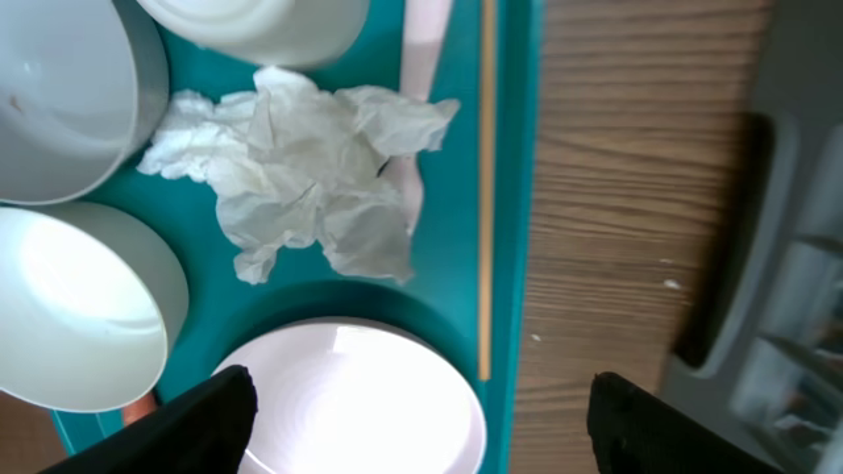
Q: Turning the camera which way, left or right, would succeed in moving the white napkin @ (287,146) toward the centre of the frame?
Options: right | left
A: left
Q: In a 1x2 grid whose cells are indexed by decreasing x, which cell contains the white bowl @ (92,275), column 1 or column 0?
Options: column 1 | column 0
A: column 1
